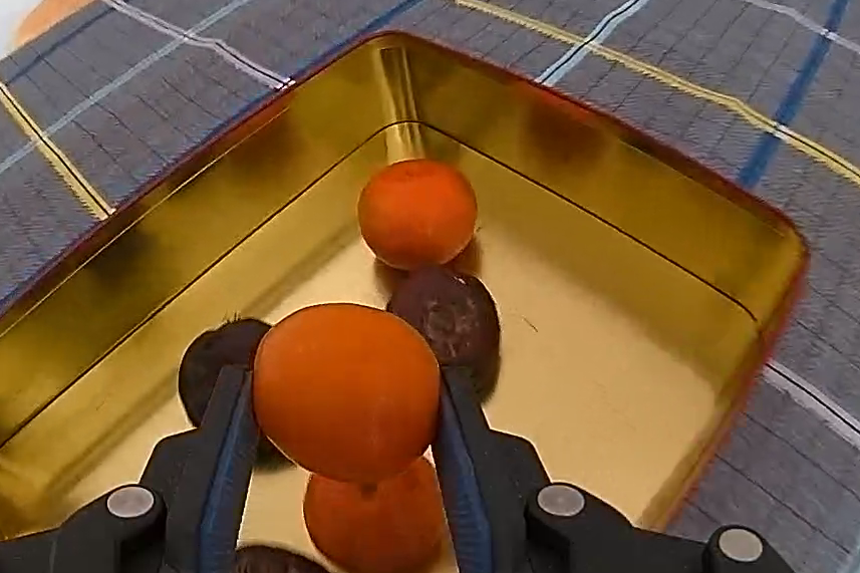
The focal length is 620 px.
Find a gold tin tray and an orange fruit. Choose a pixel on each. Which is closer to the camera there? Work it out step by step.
Gold tin tray: at (643, 285), depth: about 18.9 cm
Orange fruit: at (342, 379), depth: about 10.4 cm
Depths: 10.4 < 18.9
Closer: orange fruit
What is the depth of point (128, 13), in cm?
41.2
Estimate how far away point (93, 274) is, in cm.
19.7
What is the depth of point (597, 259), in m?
0.200
